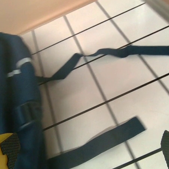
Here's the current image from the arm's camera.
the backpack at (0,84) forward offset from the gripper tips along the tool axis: 12.8 centimeters
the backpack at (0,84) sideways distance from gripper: 13.0 centimeters left
